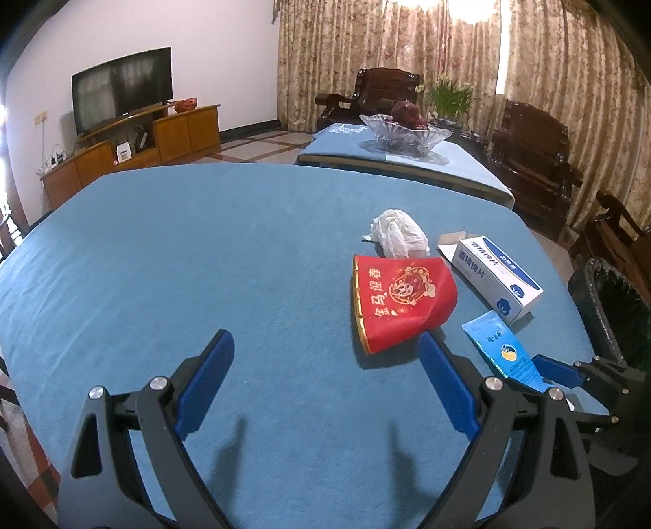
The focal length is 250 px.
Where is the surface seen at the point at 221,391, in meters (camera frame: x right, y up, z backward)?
(-0.073, -0.086, -0.148)

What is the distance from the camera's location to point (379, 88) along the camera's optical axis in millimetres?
2185

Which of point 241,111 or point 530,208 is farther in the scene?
point 241,111

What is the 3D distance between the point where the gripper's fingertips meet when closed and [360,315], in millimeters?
51

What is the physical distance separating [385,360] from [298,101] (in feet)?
12.74

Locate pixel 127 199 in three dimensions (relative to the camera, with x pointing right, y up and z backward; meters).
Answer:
(-0.425, 0.145, -0.394)

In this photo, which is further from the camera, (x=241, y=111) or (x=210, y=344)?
(x=241, y=111)

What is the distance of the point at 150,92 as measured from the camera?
62.63 inches

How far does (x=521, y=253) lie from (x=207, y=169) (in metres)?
0.63

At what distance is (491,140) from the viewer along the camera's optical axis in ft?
4.79

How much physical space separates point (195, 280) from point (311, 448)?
0.19 meters

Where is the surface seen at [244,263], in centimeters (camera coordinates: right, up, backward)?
(-8.6, 0.5, -25.2)

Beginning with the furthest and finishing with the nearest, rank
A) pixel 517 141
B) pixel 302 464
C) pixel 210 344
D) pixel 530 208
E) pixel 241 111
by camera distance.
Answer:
1. pixel 241 111
2. pixel 517 141
3. pixel 530 208
4. pixel 302 464
5. pixel 210 344

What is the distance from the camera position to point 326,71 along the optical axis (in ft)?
8.44

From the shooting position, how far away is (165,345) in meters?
0.17

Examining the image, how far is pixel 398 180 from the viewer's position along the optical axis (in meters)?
0.45

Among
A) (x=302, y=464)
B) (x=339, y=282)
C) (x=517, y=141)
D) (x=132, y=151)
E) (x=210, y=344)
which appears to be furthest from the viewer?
(x=132, y=151)

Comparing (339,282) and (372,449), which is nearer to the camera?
(372,449)

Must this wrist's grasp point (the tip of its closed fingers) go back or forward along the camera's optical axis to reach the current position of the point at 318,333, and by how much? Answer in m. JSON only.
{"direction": "forward", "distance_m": 0.061}

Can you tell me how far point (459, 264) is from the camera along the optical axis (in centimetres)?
24.9

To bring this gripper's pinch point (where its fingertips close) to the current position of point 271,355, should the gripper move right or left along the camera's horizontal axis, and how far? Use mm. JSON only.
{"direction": "left", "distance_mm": 40}

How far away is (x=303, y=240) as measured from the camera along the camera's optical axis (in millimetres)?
286

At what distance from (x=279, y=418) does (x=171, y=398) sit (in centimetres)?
9.6

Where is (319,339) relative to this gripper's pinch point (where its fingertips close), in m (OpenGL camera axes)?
(-0.006, -0.020, -0.056)

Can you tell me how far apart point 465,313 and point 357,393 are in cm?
12.9

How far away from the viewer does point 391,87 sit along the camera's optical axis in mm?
2108

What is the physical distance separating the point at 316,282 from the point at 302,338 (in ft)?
0.20
